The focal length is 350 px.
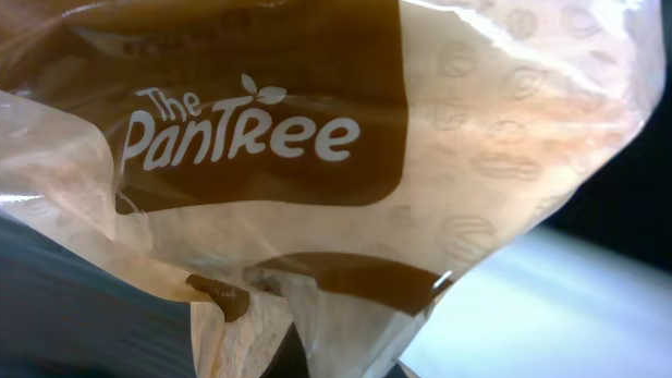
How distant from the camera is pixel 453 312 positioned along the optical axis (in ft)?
1.259

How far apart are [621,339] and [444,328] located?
16.2cm

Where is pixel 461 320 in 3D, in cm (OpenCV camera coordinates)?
(13.7, 14.4, 38.5)

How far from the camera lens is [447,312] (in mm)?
387

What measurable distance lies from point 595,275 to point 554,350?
89 millimetres

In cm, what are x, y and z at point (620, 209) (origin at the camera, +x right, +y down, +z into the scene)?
(27.5, 2.0, 33.7)

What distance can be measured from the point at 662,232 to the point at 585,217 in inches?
2.53

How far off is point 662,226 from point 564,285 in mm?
109

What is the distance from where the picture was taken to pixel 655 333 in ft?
1.039

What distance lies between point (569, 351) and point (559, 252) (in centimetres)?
10.2

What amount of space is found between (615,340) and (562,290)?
0.069 m

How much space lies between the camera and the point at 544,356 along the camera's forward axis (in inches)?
14.36

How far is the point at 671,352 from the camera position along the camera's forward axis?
0.316m

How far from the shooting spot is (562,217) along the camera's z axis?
356mm

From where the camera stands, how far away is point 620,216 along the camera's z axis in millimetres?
338

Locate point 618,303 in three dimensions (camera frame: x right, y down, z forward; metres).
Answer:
(0.260, 0.105, 0.322)

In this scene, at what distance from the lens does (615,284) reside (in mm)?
328

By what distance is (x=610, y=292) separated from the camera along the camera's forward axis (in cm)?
32.4

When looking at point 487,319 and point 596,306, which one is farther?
point 487,319
